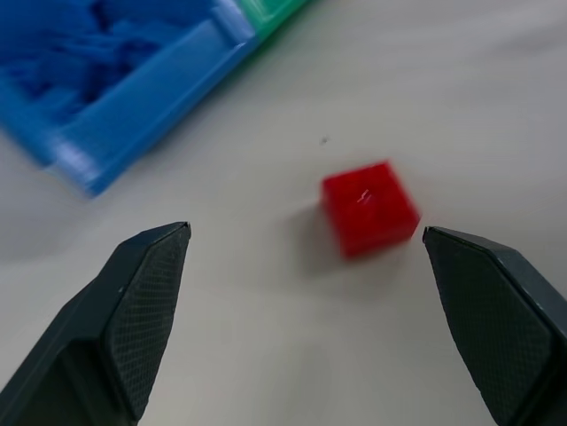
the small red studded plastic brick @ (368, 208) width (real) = 3cm
